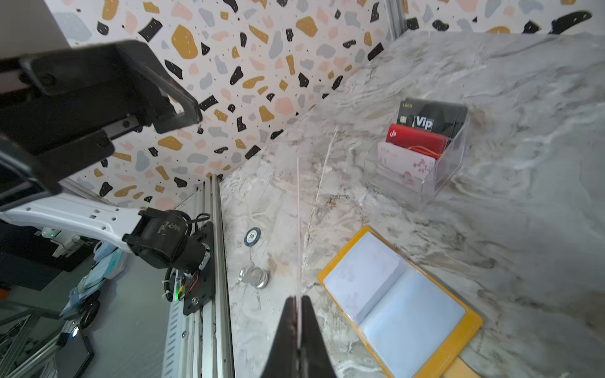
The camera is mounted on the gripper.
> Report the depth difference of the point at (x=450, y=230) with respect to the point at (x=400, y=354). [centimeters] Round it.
5 centimeters behind.
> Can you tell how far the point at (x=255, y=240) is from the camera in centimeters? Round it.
It's roughly 43 centimeters from the lens.
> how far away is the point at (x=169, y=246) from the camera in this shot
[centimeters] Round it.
The camera is 38 centimeters from the point at (x=169, y=246).
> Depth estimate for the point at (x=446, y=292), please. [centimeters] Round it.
The depth is 22 centimeters.
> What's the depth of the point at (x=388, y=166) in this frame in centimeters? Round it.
33 centimeters or so.
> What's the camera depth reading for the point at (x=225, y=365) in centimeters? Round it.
Around 31 centimeters.
